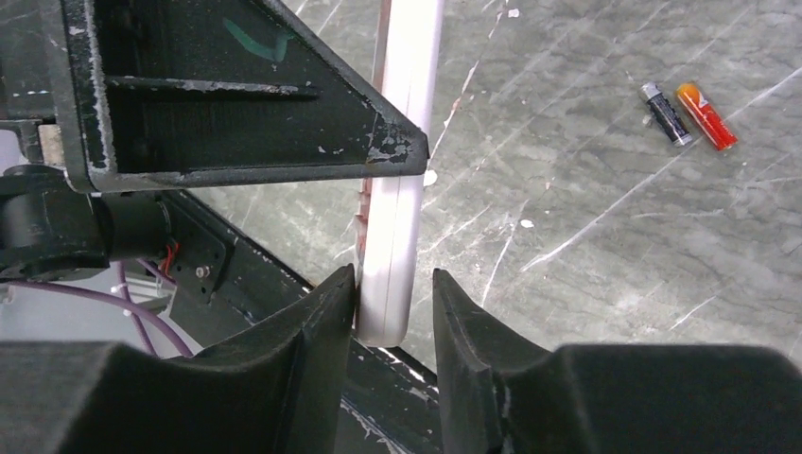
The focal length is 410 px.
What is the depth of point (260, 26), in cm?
10.7
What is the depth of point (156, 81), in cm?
9.4
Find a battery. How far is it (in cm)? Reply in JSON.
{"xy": [667, 117], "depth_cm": 23.4}
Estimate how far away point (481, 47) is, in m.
0.285
